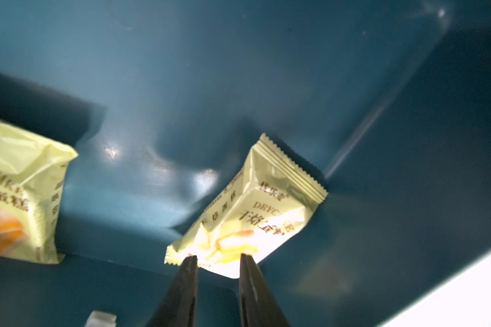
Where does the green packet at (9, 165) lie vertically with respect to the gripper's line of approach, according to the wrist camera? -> up by 50 mm
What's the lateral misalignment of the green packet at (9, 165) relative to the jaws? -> left by 84 mm
